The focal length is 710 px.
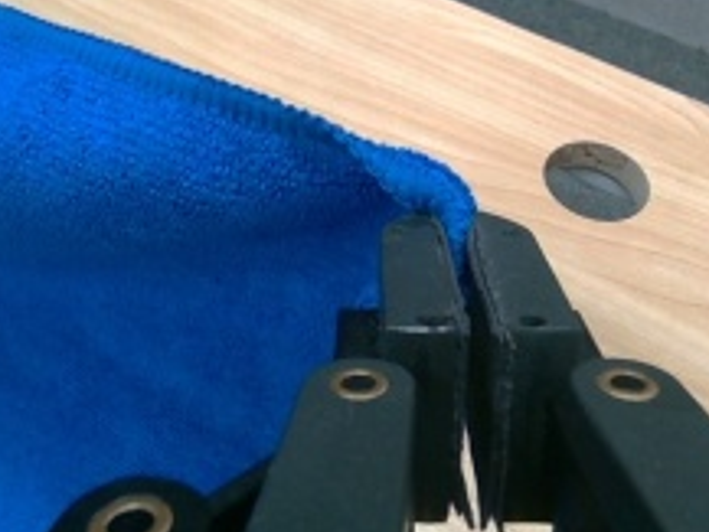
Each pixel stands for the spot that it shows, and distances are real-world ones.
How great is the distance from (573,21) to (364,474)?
56.27 inches

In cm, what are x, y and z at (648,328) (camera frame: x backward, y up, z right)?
(-28.2, -2.5, 11.9)

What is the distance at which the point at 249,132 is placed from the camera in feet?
0.379

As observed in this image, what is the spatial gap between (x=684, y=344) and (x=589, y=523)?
0.778 ft

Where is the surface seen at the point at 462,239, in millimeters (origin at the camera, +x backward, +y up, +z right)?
(-101, 4, 15)

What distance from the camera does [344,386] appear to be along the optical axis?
0.072 meters

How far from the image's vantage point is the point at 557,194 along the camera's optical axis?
1.055ft

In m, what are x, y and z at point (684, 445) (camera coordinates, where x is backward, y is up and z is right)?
(-0.060, -0.015, 0.028)

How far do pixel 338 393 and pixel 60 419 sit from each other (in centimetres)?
16.4

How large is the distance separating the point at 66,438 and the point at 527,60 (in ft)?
0.950

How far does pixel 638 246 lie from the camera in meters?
0.305

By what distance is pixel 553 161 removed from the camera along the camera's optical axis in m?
0.333

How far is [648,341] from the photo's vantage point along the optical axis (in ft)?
0.914

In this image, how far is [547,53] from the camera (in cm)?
37.8

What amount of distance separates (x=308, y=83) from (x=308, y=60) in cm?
1.8

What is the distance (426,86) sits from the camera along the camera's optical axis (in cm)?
36.1

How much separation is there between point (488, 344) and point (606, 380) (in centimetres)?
1.4

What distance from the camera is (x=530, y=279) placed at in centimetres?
8.6
